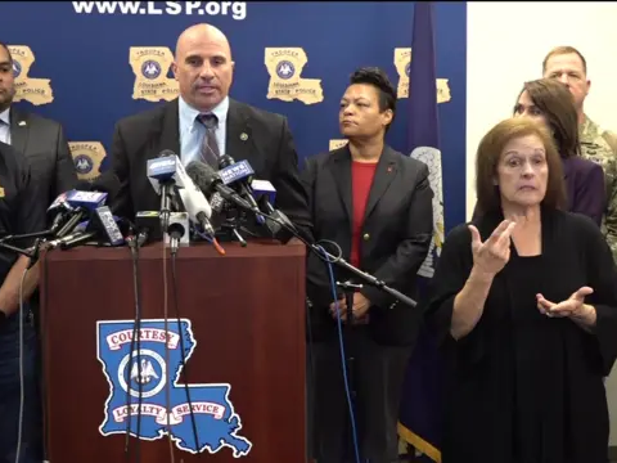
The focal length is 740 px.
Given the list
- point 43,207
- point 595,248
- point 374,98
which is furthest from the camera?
point 374,98

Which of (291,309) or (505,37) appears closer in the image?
(291,309)

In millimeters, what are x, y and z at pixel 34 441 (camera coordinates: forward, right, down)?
(2453, -912, 699)

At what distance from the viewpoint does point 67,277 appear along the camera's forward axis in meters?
1.51

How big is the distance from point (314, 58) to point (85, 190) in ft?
6.17

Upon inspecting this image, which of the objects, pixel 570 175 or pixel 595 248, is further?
pixel 570 175

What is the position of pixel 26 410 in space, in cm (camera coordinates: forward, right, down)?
(238, -91, 58)

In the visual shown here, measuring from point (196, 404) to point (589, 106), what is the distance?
275cm

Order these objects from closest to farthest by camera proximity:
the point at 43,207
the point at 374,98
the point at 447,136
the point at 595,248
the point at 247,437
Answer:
the point at 247,437
the point at 595,248
the point at 43,207
the point at 374,98
the point at 447,136

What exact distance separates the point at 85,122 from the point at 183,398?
214 cm

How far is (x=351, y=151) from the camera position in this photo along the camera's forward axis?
2994mm

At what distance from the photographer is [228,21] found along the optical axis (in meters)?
3.38

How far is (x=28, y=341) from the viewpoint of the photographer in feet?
7.83

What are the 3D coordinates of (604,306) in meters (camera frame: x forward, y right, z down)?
(1.99, 0.80, 0.20)

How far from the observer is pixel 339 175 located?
9.48 feet

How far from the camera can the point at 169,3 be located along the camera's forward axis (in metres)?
3.35

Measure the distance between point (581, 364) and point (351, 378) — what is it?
1.05 meters

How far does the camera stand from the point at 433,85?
3.25 meters

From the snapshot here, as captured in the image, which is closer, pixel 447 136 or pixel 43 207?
pixel 43 207

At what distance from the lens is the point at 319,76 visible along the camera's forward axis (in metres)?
3.43

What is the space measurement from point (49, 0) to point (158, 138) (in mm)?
1424

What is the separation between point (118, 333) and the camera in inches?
59.7

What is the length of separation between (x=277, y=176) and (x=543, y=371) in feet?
3.28
